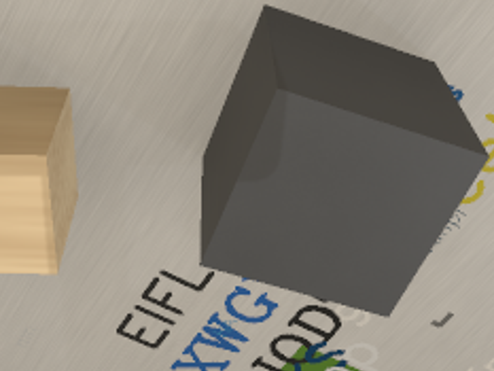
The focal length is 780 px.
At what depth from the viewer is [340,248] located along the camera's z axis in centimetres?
15.9

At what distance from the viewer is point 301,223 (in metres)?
0.155

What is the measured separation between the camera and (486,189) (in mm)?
204

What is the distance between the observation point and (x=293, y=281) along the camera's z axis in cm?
16.3

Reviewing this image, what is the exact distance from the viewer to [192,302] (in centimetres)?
22.2

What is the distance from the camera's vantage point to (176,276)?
21.7cm

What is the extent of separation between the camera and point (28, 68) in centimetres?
18.1

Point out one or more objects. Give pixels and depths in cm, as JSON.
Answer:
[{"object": "block", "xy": [333, 164], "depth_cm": 14.8}]
